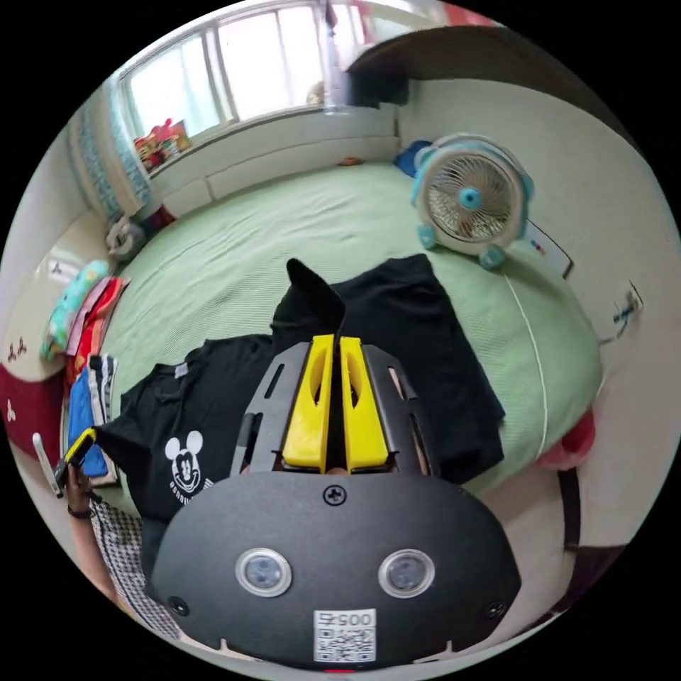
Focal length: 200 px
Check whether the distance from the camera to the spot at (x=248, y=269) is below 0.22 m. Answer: Nope.
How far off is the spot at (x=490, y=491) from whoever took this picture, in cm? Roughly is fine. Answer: ~22 cm.
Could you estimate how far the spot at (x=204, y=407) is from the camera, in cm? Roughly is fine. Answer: ~30 cm.
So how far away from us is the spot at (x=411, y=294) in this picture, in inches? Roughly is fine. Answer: ~11 in.
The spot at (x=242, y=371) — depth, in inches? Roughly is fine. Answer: ~13 in.
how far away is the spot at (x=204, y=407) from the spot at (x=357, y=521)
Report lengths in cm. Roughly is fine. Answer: ~37 cm.
